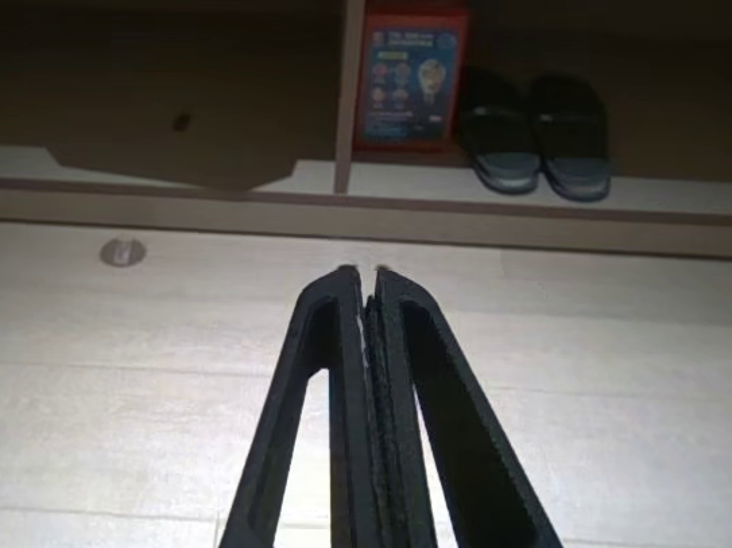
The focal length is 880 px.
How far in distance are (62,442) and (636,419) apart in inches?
24.80

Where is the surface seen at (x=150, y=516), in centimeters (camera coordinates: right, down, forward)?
(-21.3, 24.0, 84.3)

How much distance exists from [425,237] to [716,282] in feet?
1.255

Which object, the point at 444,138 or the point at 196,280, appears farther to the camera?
the point at 444,138

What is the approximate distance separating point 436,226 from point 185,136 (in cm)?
36.5

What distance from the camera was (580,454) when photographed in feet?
3.130

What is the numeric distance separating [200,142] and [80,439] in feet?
1.547

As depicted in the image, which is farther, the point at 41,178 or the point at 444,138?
the point at 444,138

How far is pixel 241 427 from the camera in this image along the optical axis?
0.936 metres

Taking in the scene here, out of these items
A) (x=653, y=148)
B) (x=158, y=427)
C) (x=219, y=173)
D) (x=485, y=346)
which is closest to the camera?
(x=158, y=427)

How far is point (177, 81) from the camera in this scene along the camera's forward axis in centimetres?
130.5

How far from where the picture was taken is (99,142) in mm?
1186

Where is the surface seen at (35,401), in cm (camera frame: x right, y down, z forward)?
(-36.4, 14.0, 93.6)

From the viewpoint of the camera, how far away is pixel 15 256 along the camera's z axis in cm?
110.5

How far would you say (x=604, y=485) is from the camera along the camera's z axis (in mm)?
926

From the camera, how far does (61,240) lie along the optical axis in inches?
44.69

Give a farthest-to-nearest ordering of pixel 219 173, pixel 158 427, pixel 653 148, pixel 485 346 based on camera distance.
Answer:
pixel 653 148 > pixel 219 173 > pixel 485 346 > pixel 158 427

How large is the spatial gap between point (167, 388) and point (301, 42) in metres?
0.675

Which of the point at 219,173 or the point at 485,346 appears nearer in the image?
the point at 485,346

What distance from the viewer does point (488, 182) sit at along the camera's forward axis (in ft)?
3.851

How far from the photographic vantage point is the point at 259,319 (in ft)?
3.484

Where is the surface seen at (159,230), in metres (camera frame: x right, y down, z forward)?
(-0.276, -0.058, 1.164)
